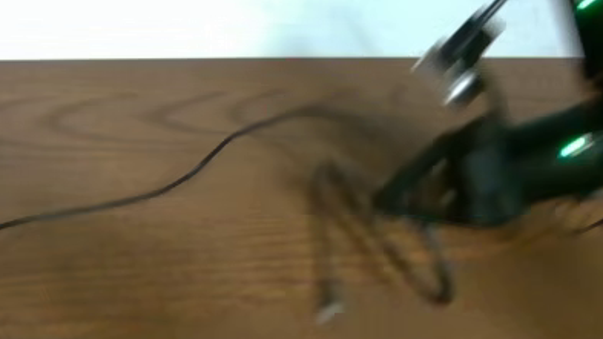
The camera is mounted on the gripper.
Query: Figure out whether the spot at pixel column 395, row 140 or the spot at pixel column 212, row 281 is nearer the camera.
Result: I'd say the spot at pixel column 212, row 281.
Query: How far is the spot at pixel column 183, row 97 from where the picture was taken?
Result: I'd estimate 60.5 cm.
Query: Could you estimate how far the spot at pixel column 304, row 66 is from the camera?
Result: Estimated at 71.2 cm.
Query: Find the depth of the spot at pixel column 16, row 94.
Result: The spot at pixel column 16, row 94 sits about 53.9 cm away.
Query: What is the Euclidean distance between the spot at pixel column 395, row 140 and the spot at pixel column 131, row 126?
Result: Looks like 33.1 cm.
